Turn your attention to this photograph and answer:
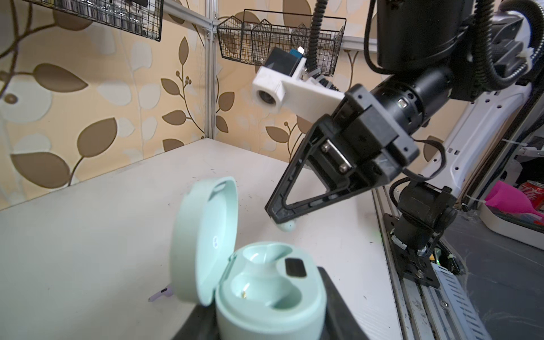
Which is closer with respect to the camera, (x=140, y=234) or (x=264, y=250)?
(x=264, y=250)

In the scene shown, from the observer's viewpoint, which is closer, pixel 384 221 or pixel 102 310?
pixel 102 310

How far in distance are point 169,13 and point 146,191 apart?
51.0 cm

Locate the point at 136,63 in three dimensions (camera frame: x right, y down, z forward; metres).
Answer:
(-0.382, -0.281, 0.535)

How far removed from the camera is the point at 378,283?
0.343 m

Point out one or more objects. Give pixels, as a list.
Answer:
- lid (203,238)

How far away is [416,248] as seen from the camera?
401 mm

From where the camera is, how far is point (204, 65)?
0.777 metres

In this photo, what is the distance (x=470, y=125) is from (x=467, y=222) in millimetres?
402

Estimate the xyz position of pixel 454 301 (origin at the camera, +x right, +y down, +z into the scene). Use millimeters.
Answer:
(320, 216, 331)

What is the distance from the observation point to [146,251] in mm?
327

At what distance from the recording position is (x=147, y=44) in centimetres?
54.9

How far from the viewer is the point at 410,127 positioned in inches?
6.33

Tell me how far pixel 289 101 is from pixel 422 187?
1.131 ft

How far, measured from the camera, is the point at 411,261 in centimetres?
38.1

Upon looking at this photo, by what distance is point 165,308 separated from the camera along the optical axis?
10.14 inches

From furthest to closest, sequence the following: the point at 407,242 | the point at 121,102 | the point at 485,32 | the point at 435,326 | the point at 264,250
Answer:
the point at 121,102, the point at 407,242, the point at 435,326, the point at 485,32, the point at 264,250

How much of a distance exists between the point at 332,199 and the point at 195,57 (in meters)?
0.792
